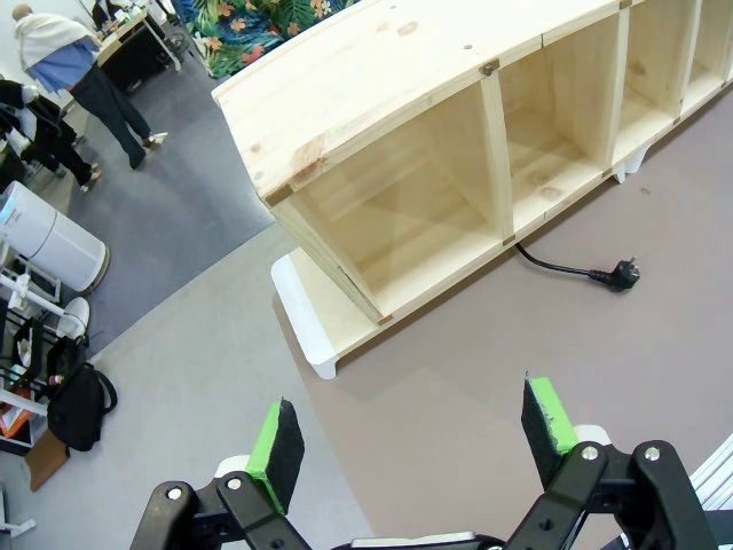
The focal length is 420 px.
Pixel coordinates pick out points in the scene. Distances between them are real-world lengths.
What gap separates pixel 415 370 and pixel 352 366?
9.2 cm

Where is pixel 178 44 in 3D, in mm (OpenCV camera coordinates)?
(-1902, -2395, 3412)

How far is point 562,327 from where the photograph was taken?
50.1 centimetres

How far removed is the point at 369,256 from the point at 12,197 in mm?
2307

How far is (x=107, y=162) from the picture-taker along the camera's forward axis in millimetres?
3110

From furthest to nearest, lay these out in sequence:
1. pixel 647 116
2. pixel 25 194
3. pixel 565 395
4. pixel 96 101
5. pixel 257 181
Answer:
1. pixel 96 101
2. pixel 25 194
3. pixel 647 116
4. pixel 565 395
5. pixel 257 181

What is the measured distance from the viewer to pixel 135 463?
1.665 m

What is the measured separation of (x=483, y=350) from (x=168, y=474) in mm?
1684

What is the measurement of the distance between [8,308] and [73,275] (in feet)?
1.688

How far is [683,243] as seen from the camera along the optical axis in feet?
1.571

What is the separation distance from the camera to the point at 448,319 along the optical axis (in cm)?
56.1

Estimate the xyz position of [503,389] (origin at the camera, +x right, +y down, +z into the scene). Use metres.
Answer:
(0.174, 0.137, 0.496)

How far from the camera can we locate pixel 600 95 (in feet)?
1.333

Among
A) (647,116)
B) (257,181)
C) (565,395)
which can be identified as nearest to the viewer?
(257,181)

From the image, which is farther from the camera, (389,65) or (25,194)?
(25,194)

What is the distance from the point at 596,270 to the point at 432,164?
0.284 metres

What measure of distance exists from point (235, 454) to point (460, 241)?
56.45 inches

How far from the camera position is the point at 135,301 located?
6.999ft

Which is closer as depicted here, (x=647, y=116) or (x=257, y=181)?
(x=257, y=181)

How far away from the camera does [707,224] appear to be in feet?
1.552

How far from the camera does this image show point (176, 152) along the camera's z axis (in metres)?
2.653

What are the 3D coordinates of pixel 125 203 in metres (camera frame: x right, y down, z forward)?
(-1.760, -0.569, 2.645)

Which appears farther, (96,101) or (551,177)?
(96,101)
